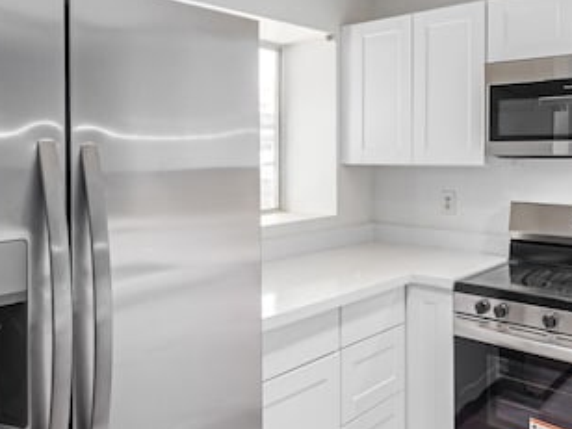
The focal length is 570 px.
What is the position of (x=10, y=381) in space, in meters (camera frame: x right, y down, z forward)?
(-0.53, 0.32, 1.17)

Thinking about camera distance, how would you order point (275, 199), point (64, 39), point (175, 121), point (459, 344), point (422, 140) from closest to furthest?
point (64, 39) → point (175, 121) → point (459, 344) → point (422, 140) → point (275, 199)

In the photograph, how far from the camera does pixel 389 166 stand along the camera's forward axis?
323cm

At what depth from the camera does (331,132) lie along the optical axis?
307 centimetres

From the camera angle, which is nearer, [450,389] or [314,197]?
[450,389]

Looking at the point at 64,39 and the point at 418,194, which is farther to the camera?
the point at 418,194

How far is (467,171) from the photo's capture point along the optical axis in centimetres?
292

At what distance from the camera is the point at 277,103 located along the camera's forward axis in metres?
3.25

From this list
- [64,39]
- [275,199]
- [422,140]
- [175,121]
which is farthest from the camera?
[275,199]

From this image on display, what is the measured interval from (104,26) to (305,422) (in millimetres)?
1474

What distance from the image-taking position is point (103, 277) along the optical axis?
1.23 m

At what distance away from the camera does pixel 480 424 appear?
2.30 m

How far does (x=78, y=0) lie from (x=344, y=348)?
1554mm

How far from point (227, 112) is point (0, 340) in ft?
2.39

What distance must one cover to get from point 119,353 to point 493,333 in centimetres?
147

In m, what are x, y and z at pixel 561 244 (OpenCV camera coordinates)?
(1.23, 0.13, 2.56)

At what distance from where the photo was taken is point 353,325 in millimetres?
2242

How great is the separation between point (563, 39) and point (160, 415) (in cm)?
204

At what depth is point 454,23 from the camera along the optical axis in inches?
102

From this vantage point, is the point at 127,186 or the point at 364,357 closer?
the point at 127,186

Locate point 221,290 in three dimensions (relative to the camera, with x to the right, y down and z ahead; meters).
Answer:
(-0.16, 0.19, 1.51)

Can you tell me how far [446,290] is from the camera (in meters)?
2.37

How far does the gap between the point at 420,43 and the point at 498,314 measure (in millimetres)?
1316
